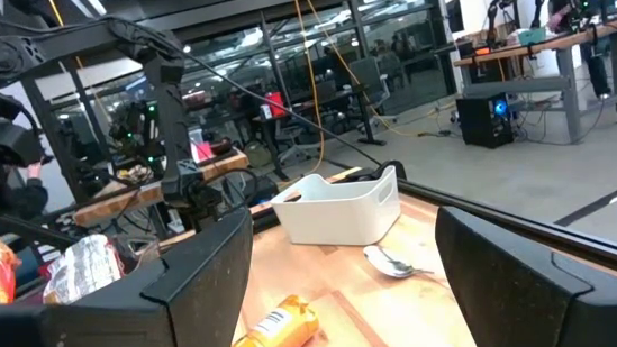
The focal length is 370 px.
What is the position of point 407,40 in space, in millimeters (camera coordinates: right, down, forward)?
(1383, -1853, 5026)

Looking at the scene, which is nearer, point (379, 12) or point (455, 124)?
point (455, 124)

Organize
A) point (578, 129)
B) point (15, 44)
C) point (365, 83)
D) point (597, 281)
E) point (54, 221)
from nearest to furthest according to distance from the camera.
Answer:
point (597, 281) < point (15, 44) < point (54, 221) < point (578, 129) < point (365, 83)

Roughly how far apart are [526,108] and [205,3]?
3.551m

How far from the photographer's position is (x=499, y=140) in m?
3.279

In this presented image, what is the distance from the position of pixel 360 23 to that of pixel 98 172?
3.818 metres

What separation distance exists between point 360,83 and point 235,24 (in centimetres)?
170.0

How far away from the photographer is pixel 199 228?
0.707m

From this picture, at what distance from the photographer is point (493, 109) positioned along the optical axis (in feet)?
10.521

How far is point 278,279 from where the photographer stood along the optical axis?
53.7cm

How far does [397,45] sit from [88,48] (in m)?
4.946

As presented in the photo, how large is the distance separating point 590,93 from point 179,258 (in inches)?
164.79

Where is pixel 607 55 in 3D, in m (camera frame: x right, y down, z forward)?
(2.685, -1.058, 3.157)

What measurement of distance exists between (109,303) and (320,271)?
48.3 cm

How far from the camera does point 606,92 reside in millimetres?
3135

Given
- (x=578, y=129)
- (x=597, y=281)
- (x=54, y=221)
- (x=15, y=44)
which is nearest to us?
(x=597, y=281)

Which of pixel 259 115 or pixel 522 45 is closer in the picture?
pixel 522 45

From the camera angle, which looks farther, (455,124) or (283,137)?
(283,137)

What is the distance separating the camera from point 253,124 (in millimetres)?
4511

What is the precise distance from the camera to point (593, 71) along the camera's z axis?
121.65 inches

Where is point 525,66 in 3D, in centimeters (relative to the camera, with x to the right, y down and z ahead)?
(201.1, -98.9, 329.4)

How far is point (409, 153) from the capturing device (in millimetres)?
4023

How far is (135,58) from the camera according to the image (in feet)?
2.154
